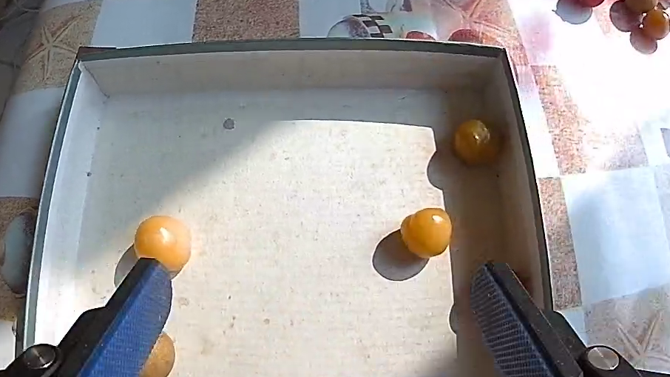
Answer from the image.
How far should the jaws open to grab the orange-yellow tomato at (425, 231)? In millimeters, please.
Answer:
21 mm
